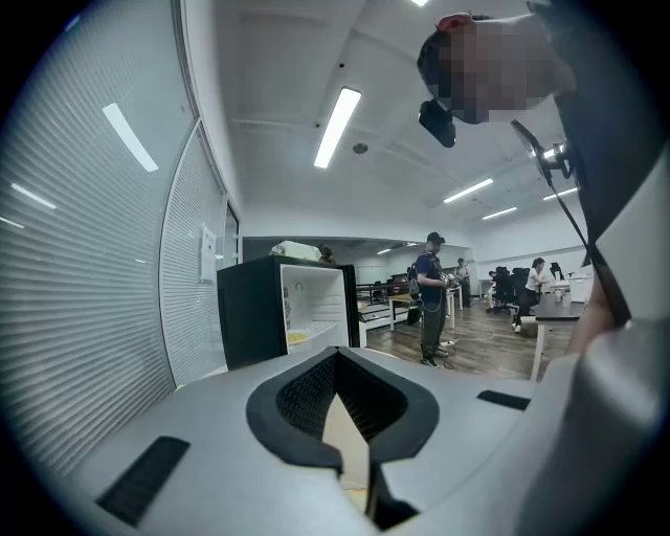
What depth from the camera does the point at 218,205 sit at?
1470 millimetres

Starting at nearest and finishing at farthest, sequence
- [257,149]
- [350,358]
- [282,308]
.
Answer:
[350,358], [282,308], [257,149]

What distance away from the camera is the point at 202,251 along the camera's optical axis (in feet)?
3.644

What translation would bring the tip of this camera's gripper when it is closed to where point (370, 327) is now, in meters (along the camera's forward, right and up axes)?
(3.283, 0.797, -1.236)

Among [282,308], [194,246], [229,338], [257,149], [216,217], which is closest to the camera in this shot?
[282,308]

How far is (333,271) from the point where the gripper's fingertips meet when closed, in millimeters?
552

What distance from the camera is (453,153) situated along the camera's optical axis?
2.464 meters

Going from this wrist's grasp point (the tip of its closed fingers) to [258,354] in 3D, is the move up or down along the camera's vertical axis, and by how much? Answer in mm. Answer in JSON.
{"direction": "down", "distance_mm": 188}

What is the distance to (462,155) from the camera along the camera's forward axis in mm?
2454

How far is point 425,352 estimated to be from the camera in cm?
176.9

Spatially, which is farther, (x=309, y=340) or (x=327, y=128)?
(x=327, y=128)

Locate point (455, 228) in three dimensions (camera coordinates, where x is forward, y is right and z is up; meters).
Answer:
(4.737, 4.319, 1.457)

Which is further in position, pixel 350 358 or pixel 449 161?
pixel 449 161

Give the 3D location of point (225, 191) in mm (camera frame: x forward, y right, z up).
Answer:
(1613, -1333, 970)

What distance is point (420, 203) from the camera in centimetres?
420.8

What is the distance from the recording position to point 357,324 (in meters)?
0.711

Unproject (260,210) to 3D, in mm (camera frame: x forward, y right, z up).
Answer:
(2788, -1419, 1131)

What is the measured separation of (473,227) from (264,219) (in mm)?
6959

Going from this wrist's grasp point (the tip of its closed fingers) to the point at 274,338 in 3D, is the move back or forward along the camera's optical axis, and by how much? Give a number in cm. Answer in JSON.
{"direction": "forward", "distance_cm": 25.3}

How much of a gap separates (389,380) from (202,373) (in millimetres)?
1413

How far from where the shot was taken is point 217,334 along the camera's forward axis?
126.4 cm

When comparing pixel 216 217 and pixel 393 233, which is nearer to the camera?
pixel 216 217

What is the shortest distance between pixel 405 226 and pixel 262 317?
14.176ft

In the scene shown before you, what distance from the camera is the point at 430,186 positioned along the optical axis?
3.717 meters

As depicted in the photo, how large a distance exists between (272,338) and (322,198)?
3.330 metres

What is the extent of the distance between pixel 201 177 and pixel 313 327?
58.96 inches

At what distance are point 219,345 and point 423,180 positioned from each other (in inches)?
200.47
